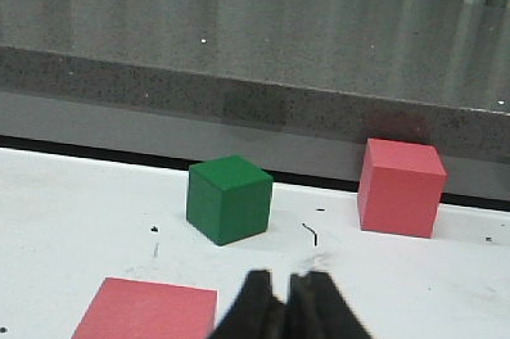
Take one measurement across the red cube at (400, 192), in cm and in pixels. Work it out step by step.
Real span ≈ 7.8 cm
Edge pixels: (396, 232), (407, 143)
Span in the image = √((407 − 396)² + (232 − 143)²) = 90 px
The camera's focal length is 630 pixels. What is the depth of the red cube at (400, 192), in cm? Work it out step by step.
Distance from the camera = focal length × real span / span in the image = 630 × 7.8 / 90 = 54.6 cm
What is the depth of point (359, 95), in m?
0.549
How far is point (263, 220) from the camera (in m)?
0.495
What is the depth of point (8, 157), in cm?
56.2
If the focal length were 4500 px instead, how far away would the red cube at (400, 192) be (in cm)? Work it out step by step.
Distance from the camera = focal length × real span / span in the image = 4500 × 7.8 / 90 = 390.0 cm
